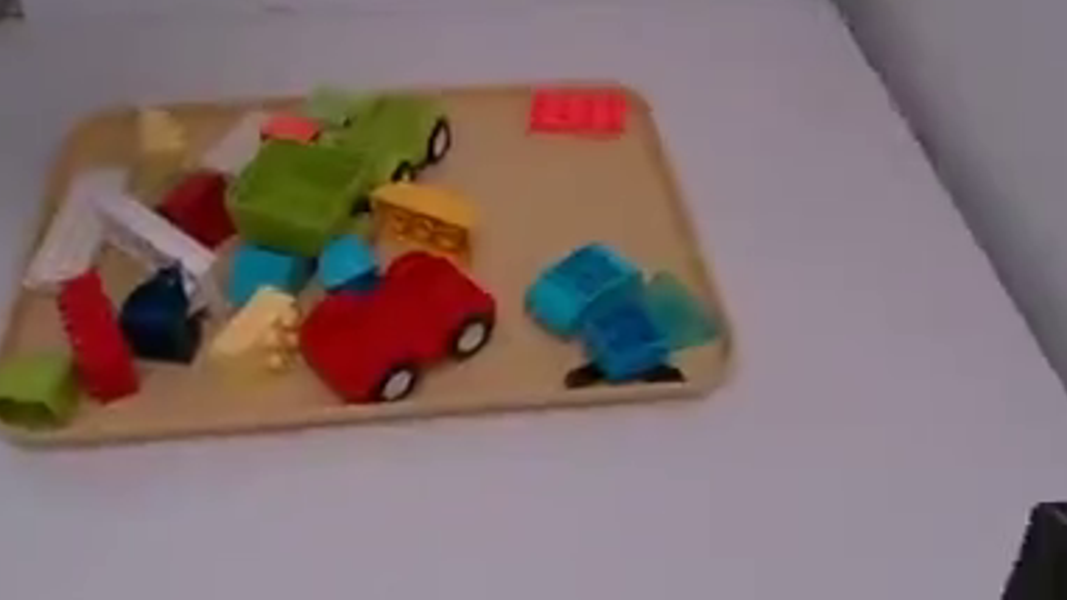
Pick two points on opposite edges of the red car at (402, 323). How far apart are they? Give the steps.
True size ≈ 9.4 cm
Edge pixels: (319, 375), (473, 280)
Size in the image = √((473 - 319)² + (375 - 280)²) = 181 px
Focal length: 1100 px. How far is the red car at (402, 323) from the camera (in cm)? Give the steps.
Distance from the camera = focal length × true size / size in the image = 1100 × 9.4 / 181 = 57.1 cm
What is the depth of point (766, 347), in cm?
58.1
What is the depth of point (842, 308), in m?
0.60
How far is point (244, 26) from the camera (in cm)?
82.9
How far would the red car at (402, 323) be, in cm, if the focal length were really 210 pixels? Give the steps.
Distance from the camera = focal length × true size / size in the image = 210 × 9.4 / 181 = 10.9 cm
